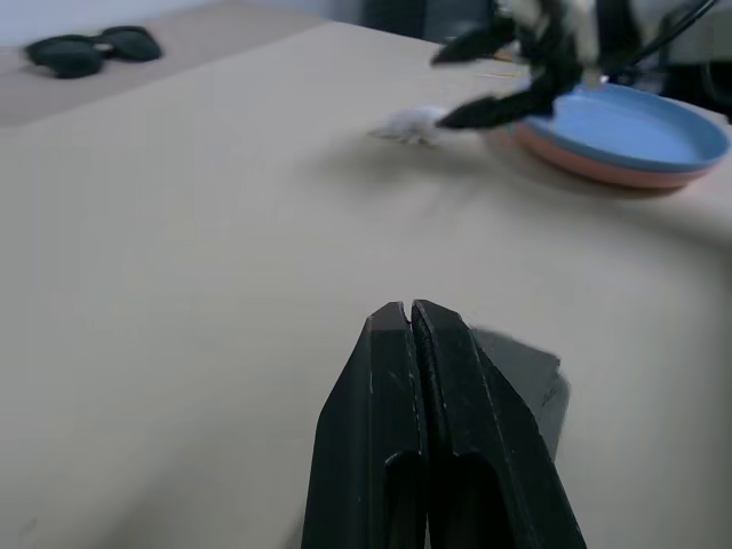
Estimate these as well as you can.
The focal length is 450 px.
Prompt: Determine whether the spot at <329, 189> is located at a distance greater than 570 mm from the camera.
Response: No

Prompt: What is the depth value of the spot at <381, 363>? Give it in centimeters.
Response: About 6.9 cm

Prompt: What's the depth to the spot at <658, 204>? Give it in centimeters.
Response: About 35.0 cm

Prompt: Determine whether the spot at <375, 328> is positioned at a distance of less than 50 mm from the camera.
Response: No

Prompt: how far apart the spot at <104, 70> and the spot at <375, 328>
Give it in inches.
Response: About 21.2 in

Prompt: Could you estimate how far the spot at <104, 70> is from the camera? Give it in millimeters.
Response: About 477 mm

